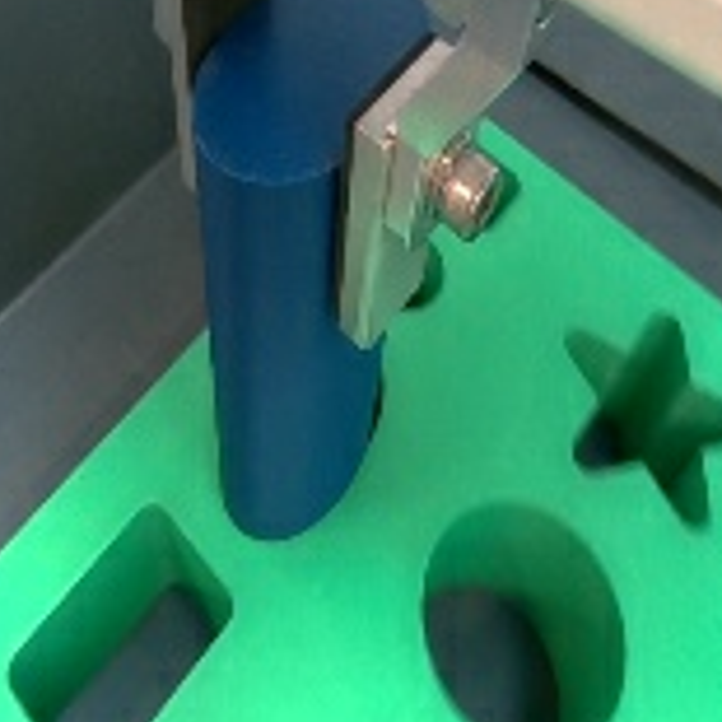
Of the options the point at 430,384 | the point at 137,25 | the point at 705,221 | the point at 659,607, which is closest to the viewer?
the point at 659,607

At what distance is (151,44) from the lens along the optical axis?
0.291 m

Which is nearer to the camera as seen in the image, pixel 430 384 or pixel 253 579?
pixel 253 579

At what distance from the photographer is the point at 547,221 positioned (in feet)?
0.843

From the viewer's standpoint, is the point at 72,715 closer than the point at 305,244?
No

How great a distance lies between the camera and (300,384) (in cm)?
15.1

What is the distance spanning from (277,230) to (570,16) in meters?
0.274

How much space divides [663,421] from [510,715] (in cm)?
8.6

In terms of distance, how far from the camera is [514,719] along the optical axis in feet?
0.766

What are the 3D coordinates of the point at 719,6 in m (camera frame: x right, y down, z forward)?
(0.031, -0.023, 0.068)

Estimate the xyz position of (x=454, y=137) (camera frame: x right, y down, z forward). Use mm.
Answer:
(13, -24, 107)

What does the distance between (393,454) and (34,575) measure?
4.03 inches

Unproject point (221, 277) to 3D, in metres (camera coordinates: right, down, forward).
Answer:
(-0.026, -0.012, 0.133)

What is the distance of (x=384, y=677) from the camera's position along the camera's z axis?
0.607ft

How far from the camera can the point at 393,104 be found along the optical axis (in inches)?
4.42

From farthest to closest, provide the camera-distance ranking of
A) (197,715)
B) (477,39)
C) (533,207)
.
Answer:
(533,207) > (197,715) > (477,39)

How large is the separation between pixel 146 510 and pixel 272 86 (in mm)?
108

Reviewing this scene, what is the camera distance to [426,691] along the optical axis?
0.185m

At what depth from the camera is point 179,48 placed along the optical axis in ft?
0.419

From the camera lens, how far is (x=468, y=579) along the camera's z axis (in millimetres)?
246

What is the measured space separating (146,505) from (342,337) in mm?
81

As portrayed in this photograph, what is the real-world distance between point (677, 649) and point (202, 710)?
4.80 inches
